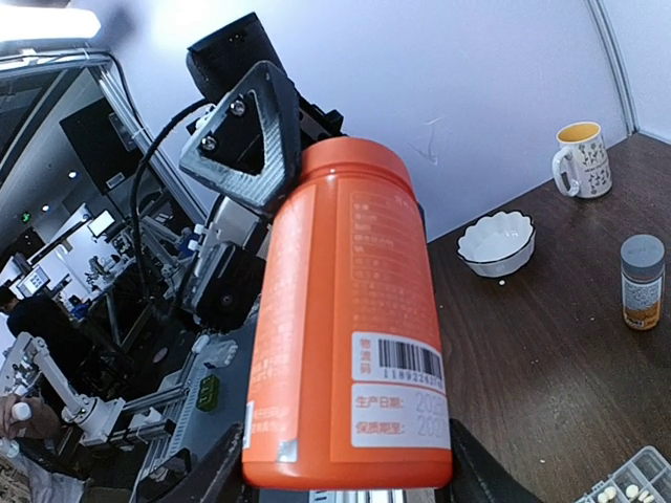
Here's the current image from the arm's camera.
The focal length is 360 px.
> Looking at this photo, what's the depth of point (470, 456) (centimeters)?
The camera is 7.0 cm from point (470, 456).
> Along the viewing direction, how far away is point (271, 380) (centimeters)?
7.2 cm, roughly.
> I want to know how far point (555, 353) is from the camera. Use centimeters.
37.1 cm.
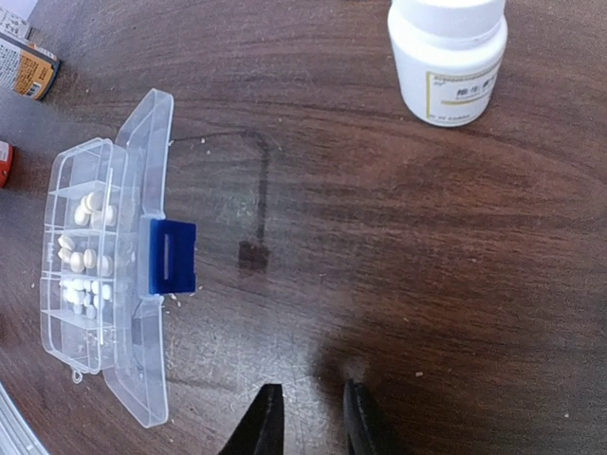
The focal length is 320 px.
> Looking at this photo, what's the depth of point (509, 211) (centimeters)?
The camera is 9.3 cm from point (509, 211).
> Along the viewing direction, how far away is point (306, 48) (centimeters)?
13.0 cm, roughly.
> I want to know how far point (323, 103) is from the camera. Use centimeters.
12.2 cm.
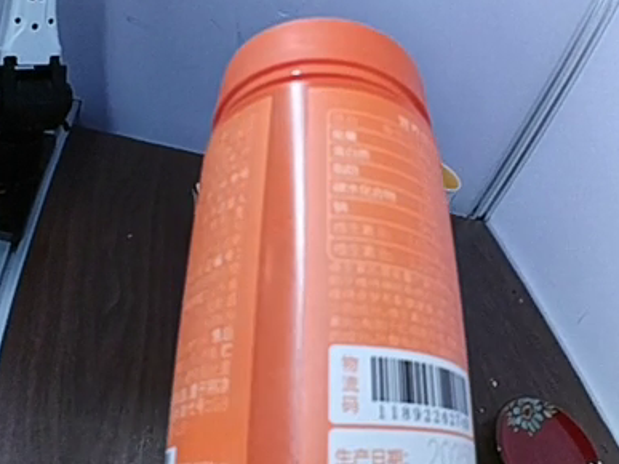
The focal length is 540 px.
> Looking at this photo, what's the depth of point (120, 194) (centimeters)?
The camera is 61.2 cm from point (120, 194).
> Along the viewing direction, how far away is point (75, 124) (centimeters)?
73.5 cm, roughly.
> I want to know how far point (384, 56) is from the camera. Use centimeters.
10.5 cm.
